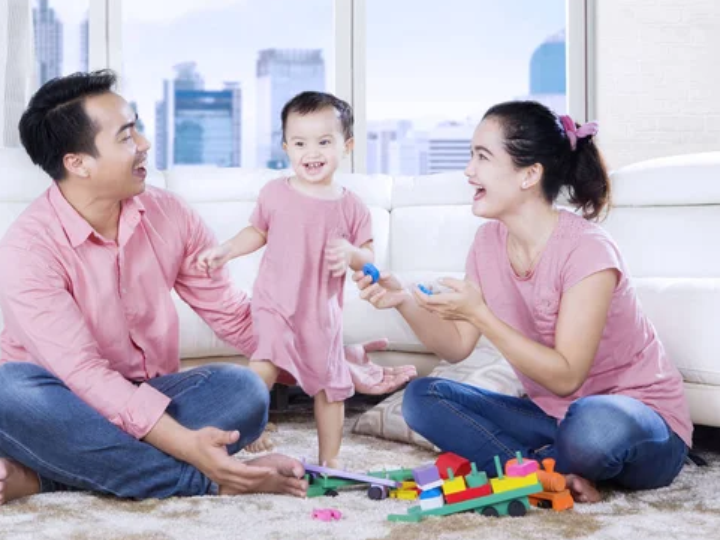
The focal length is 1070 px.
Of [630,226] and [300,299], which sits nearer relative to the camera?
[300,299]

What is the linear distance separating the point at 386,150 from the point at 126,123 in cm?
321

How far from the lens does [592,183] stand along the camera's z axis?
1.91 metres

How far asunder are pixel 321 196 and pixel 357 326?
26.6 inches

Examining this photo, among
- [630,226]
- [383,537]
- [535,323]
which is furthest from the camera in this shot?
[630,226]

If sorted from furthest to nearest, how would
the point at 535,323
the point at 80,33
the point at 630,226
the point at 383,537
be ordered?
the point at 80,33, the point at 630,226, the point at 535,323, the point at 383,537

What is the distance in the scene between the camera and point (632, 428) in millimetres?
1792

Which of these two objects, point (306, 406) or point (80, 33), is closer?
point (306, 406)

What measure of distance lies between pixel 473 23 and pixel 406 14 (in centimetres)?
35

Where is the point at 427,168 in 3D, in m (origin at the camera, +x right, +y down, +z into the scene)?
(0.34, -0.51, 5.37)

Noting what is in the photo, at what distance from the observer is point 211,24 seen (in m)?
4.91

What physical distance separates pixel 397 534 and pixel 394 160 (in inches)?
149

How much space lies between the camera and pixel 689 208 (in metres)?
2.67

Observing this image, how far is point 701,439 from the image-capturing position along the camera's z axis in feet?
8.35

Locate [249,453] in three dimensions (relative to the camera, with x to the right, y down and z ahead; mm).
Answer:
(-233, 387, 2256)

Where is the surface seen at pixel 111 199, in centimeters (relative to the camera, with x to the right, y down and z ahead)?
(-46, -13, 199)

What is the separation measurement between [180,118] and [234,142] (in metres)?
0.28

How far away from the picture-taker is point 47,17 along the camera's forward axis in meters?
4.51

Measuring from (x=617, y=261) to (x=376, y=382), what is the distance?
28.1 inches

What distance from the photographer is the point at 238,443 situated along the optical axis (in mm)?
1935

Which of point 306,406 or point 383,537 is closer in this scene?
point 383,537

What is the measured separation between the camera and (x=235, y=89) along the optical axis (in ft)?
16.3

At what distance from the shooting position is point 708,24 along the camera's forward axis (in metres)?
4.93
